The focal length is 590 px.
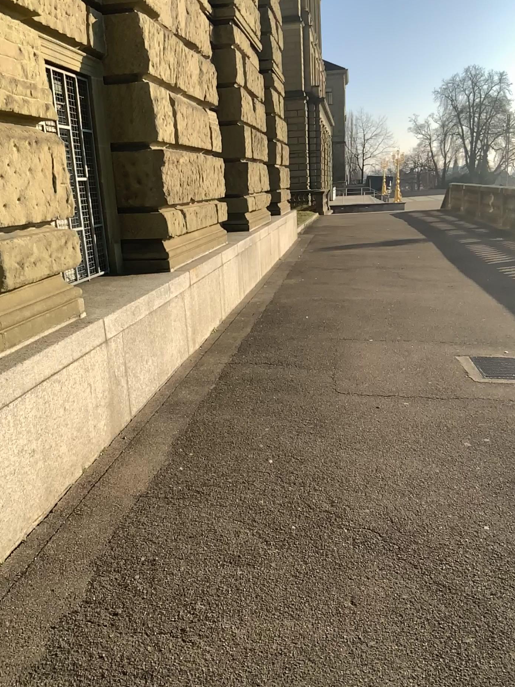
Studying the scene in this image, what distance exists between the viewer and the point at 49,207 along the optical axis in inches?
117

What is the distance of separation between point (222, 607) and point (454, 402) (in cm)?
232

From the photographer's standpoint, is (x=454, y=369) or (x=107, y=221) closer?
(x=454, y=369)

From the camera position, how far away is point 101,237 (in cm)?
486

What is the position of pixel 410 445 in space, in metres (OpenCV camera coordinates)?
(0.85, 0.57, 3.33)

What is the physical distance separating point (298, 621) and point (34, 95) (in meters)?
2.60

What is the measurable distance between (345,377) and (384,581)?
2264 millimetres

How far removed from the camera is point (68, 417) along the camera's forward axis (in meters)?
2.91

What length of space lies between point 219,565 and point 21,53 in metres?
2.46

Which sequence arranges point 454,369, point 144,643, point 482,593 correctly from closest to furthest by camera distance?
point 144,643 → point 482,593 → point 454,369

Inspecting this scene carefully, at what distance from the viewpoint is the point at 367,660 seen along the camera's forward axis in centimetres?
189

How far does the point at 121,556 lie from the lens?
2.41 metres

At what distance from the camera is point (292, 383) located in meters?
4.32

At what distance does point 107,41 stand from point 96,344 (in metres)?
2.79

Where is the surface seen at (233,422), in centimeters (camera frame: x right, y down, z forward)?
(-15, 49, 369)

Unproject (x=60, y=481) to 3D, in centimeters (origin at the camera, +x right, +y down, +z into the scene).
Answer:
(-94, 66, 285)

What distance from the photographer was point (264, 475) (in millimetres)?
3046

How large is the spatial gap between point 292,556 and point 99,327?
1.59 metres

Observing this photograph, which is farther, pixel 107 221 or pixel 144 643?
pixel 107 221

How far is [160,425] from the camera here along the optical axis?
367 cm

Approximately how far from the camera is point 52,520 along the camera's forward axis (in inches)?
104

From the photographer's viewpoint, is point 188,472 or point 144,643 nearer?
point 144,643

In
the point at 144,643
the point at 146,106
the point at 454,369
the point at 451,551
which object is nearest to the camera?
the point at 144,643
